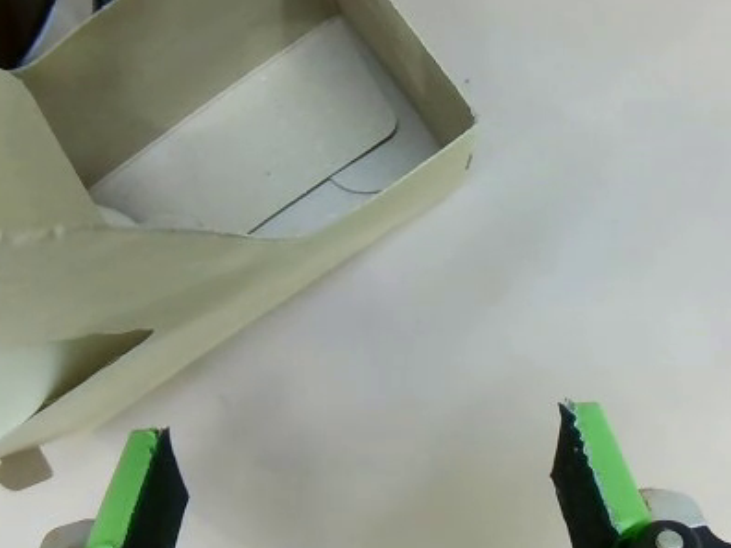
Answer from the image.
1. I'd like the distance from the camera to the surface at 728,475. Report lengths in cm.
22.3
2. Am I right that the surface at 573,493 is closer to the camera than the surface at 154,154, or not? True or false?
True.
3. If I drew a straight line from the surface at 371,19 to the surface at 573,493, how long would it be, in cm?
16.1
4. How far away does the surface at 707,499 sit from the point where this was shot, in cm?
22.4
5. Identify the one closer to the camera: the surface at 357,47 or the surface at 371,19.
surface at 371,19
